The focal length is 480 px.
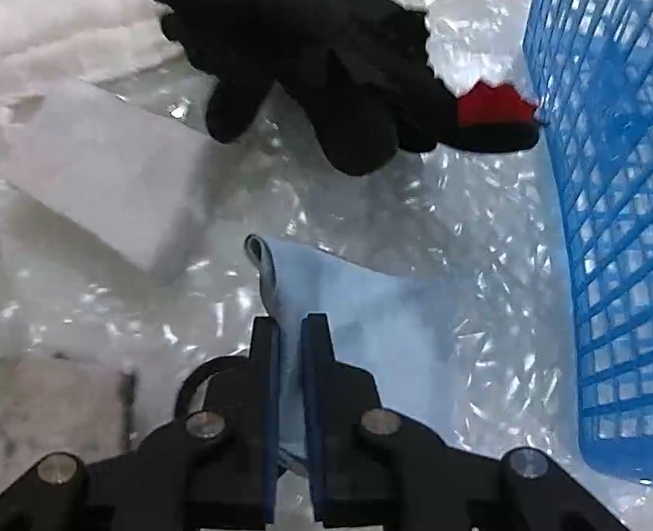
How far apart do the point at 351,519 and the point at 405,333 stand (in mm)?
82

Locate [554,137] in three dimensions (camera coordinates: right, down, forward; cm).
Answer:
(9.3, -4.9, 17.3)

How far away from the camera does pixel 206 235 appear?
16.6 centimetres

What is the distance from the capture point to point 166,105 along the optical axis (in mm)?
187

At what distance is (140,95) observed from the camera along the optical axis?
0.189 m

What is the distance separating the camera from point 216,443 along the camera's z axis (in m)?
0.076

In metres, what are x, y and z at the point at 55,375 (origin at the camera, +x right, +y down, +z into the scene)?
(-0.088, 0.039, 0.137)

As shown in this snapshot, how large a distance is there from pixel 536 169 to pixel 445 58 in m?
0.066

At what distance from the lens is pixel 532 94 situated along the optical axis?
191 mm

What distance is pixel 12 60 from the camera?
0.638 ft

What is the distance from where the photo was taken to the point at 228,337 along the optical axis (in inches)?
6.05

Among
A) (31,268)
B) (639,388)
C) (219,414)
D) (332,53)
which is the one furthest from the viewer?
(31,268)

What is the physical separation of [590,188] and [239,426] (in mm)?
133

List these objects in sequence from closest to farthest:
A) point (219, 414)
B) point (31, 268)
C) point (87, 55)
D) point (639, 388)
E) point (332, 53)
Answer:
point (219, 414), point (639, 388), point (332, 53), point (31, 268), point (87, 55)

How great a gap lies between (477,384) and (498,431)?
0.70 inches

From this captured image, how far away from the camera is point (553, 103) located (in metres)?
0.171

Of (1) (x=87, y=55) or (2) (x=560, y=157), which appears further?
(1) (x=87, y=55)

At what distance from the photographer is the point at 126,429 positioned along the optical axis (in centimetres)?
13.6

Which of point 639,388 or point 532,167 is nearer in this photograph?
point 639,388

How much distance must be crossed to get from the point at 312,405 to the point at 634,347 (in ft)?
0.312

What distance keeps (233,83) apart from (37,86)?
0.385ft

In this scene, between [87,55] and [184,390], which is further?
[87,55]

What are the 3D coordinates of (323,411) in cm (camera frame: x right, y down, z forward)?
(0.0, 2.7, 8.7)
